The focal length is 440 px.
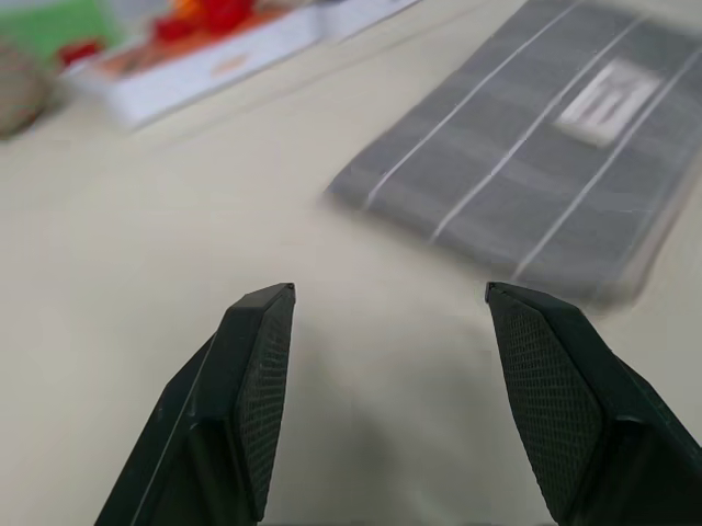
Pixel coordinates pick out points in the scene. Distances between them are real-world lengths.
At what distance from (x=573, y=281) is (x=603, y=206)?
43 millimetres

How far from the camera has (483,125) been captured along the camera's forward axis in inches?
8.08

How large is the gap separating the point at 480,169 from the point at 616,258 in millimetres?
66

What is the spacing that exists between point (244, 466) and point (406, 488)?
0.120 feet

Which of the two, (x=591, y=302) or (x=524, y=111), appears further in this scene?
(x=524, y=111)

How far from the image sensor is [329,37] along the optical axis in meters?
0.366

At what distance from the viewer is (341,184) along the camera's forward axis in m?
0.191

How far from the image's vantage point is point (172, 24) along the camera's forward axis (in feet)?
1.114

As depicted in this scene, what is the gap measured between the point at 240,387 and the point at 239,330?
0.039 feet

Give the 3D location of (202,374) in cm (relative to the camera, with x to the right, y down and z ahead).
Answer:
(-2.2, 1.7, 6.6)

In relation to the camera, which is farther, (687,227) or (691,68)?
(691,68)

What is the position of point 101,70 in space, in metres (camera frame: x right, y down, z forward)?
(-0.181, -0.143, 0.315)

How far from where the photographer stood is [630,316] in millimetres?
124

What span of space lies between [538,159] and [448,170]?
0.039 meters

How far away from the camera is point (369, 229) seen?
0.169 meters

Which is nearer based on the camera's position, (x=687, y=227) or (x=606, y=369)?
(x=606, y=369)

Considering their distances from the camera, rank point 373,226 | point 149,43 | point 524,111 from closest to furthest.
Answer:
1. point 373,226
2. point 524,111
3. point 149,43

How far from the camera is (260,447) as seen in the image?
71mm

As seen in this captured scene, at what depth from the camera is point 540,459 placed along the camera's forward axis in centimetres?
7.5

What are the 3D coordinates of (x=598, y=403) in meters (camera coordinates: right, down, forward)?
(0.035, 0.020, 0.061)

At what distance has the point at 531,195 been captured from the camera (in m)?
0.170

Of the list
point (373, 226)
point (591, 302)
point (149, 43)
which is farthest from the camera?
point (149, 43)

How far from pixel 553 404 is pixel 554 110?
0.178 meters
